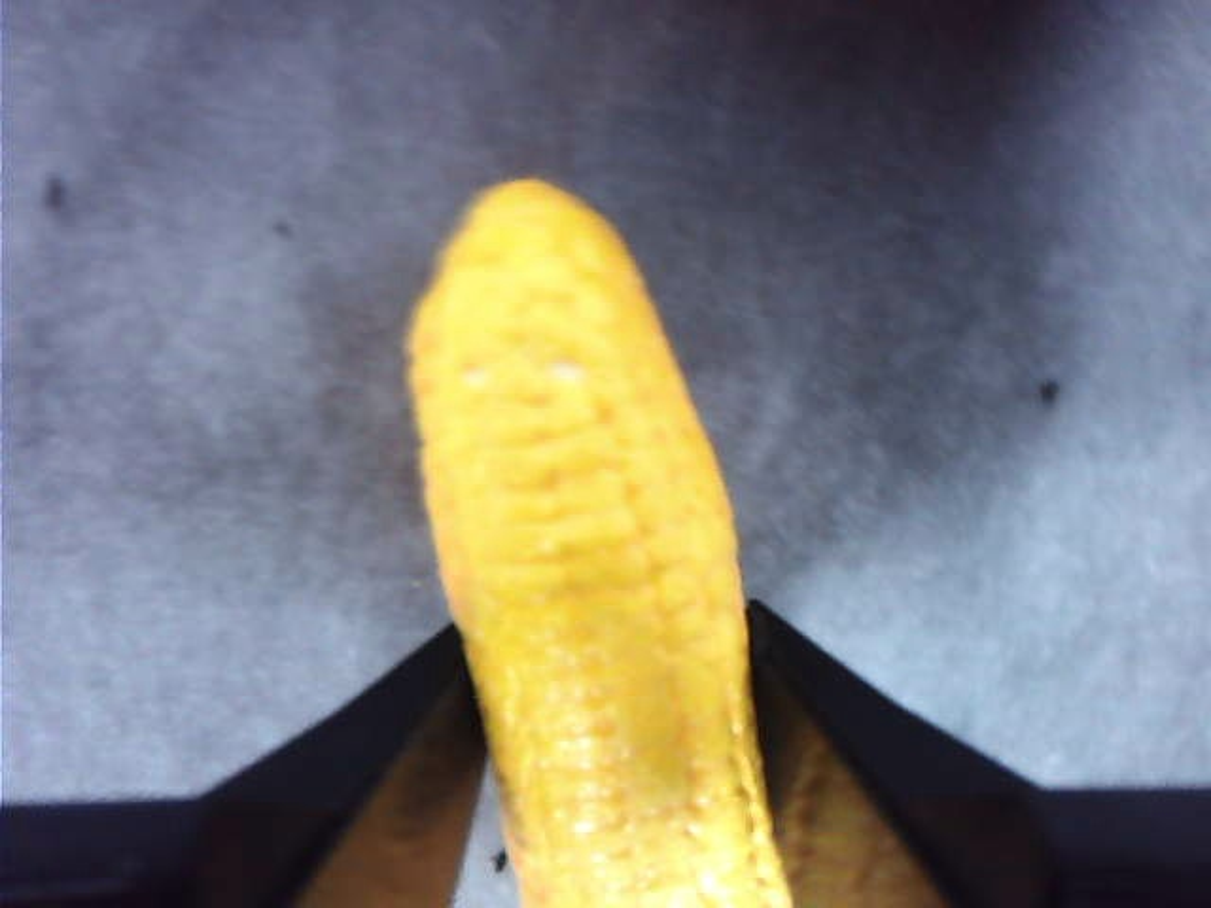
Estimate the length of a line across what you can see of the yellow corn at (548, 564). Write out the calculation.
Physical span ≈ 3.7 cm
Edges: (445, 585), (731, 527)
Apparent span = √((731 − 445)² + (585 − 527)²) = 292 px
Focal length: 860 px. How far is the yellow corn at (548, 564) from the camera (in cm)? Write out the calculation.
Distance from the camera = focal length × physical span / apparent span = 860 × 3.7 / 292 = 10.9 cm
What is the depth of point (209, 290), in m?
0.126
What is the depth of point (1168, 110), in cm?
13.5
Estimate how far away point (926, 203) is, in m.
0.135
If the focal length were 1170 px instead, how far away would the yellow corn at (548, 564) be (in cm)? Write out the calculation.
Distance from the camera = focal length × physical span / apparent span = 1170 × 3.7 / 292 = 14.8 cm
